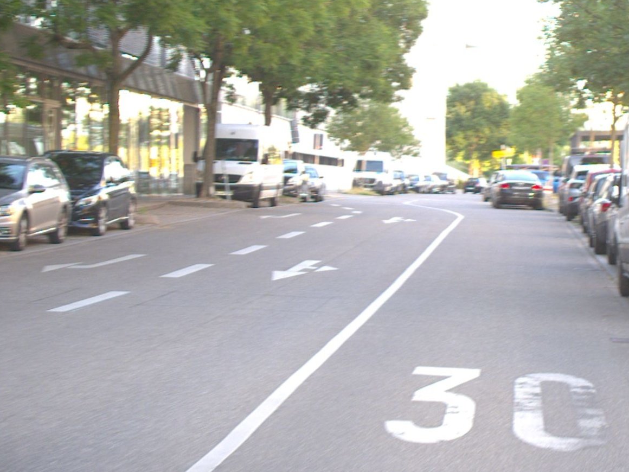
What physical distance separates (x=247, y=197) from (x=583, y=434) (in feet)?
144

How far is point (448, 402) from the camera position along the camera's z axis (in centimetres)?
1294

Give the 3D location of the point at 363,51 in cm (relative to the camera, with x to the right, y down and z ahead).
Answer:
(139, -520, 5259)

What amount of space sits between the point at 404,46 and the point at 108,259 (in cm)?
3516

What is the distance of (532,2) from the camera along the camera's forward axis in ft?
90.6

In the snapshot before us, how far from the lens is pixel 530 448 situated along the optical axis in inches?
432

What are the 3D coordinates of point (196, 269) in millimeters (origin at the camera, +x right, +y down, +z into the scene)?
(-1765, 496, 27725)

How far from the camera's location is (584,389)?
1406cm

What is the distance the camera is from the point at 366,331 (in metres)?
18.5

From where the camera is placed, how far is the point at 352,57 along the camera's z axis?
52367 mm

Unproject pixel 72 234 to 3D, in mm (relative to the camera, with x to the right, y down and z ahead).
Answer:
(-4114, -20, 31725)

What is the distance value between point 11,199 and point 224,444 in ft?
62.6

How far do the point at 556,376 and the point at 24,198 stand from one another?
52.6ft

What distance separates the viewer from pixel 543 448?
35.9ft

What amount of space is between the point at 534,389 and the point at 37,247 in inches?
654

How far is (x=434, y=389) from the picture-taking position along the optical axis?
45.0 feet

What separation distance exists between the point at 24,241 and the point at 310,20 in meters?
13.5

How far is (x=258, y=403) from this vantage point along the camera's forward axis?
12600 mm
